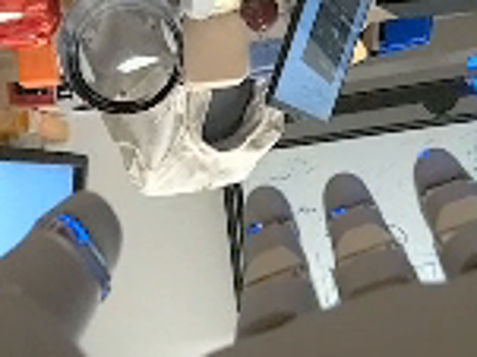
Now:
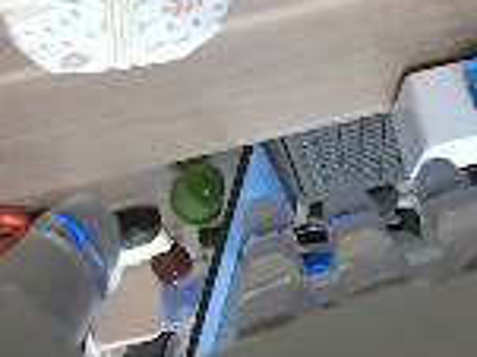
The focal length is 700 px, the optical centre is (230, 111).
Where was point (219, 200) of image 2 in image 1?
out of view
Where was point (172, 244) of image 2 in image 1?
out of view
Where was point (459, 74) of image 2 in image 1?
out of view
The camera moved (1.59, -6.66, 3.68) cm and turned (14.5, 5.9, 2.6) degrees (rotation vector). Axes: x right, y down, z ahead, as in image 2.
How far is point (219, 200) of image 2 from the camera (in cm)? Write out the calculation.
In image 1: out of view, so can't triangulate
Depth by eye: about 61.5 cm
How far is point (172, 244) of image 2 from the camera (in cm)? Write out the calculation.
In image 1: out of view, so can't triangulate
Depth by eye: about 88.5 cm
